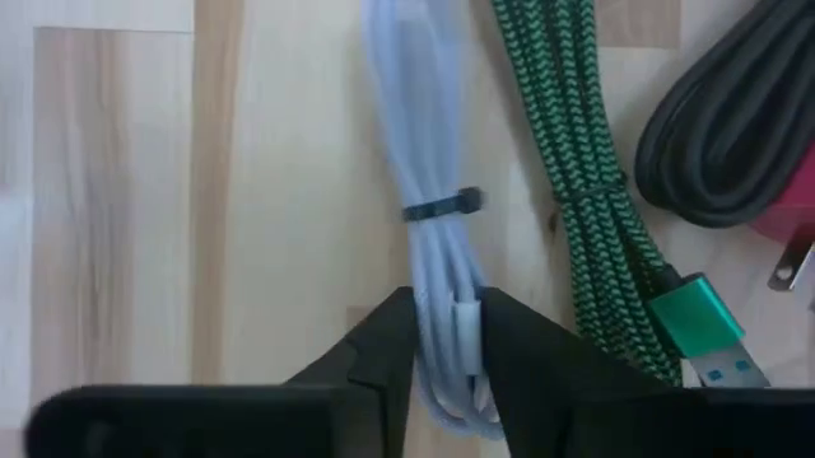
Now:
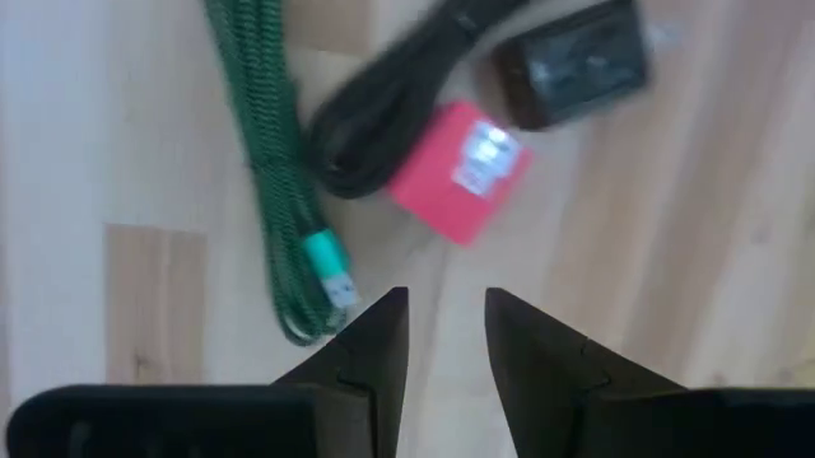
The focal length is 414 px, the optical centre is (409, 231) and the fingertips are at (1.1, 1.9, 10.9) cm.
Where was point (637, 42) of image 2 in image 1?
out of view
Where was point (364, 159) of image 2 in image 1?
[752, 165]
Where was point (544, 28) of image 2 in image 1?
out of view
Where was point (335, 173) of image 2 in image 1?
[709, 190]
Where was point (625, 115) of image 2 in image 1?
out of view
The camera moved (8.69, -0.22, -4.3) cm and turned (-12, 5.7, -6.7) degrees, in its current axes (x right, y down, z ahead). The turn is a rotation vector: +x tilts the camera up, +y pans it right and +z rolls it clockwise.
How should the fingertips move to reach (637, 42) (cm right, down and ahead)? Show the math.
Same point in image 1: out of view, so can't triangulate
Estimated depth ~ 12.6 cm
Right of the camera = (x - centre x) * depth / focal length = (637 - 409) * 12.6 / 414 = 6.9 cm
Down from the camera = (y - centre y) * depth / focal length = (42 - 231) * 12.6 / 414 = -5.8 cm
Offset = (right, down, depth) - fingertips = (6.9, -5.8, 12.6) - (1.1, 1.9, 10.9) = (5.8, -7.7, 1.7) cm
Would the fingertips close on that exact spot? no
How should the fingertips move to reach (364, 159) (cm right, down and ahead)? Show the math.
Same point in image 1: (752, 165)
Lens distortion: small
Without the rotation = (752, 165) rotated by (12, -5.7, 6.7) degrees = (711, 119)
Disparity in x = 711 - 364 = 347 px
Pixels from centre = 711 - 409 = 302 px
Depth = (focal length * move right - pixels from centre * move ahead) / disparity = (414 * 8.69 - 302 * (-4.3)) / 347 = (3597.66 - (-1298.6)) / 347 = 4896.26 / 347 = 14.1 cm
Right of the camera = (x - centre x) * depth / focal length = (364 - 409) * 14.1 / 414 = -1.5 cm
Down from the camera = (y - centre y) * depth / focal length = (159 - 231) * 14.1 / 414 = -2.5 cm
Offset = (right, down, depth) - fingertips = (-1.5, -2.5, 14.1) - (1.1, 1.9, 10.9) = (-2.6, -4.4, 3.2) cm
Would the fingertips close on that exact spot? no
